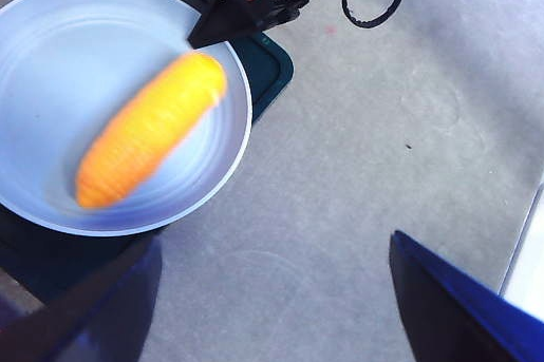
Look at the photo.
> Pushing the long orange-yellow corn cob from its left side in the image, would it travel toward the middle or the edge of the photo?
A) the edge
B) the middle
B)
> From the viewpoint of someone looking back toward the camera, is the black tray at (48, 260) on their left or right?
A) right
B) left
A)
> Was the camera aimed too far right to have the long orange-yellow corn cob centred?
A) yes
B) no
A)
